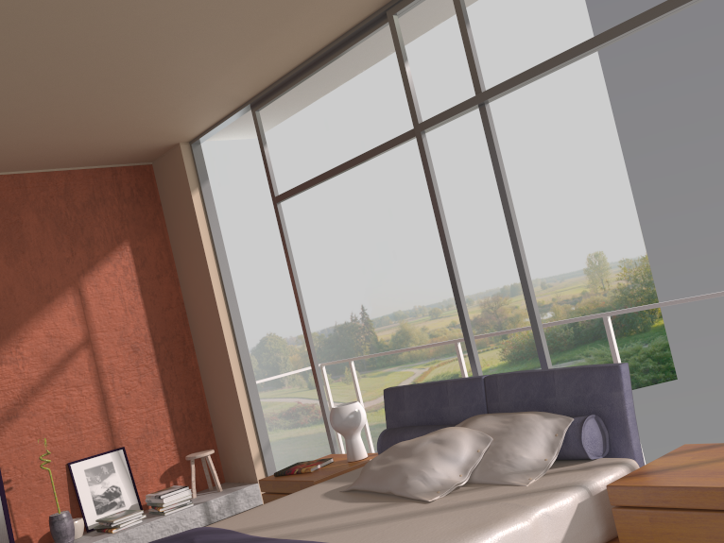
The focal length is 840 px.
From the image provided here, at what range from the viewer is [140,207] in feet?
24.1

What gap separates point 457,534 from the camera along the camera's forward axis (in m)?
2.92

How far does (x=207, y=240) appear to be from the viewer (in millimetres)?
7021

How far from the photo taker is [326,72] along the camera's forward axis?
6036 mm

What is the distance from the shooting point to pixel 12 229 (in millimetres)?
6685

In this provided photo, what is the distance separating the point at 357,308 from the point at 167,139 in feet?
56.4

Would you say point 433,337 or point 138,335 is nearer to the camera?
point 138,335

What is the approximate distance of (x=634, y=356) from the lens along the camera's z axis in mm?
23467

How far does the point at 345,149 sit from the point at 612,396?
2095cm

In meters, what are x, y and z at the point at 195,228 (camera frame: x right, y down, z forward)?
(-1.39, -0.36, 7.05)

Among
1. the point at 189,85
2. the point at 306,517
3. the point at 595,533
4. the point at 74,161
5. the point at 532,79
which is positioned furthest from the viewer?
the point at 74,161

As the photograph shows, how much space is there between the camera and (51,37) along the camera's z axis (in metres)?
4.39

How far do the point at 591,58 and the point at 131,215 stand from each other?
19.5 m

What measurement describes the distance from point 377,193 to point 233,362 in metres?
17.4

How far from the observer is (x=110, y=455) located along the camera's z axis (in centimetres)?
677

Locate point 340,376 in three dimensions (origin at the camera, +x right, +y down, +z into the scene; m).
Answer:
(-0.60, 2.98, 23.78)

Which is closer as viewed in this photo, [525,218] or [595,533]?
[595,533]

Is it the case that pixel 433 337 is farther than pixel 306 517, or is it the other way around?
pixel 433 337

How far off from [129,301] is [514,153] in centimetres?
1828

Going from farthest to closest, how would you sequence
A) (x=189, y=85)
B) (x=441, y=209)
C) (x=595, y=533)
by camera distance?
(x=189, y=85) → (x=441, y=209) → (x=595, y=533)

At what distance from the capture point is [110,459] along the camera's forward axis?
6761mm

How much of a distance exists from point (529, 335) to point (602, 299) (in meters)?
2.31

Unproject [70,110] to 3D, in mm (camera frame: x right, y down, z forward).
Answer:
(-1914, -1054, 5613)
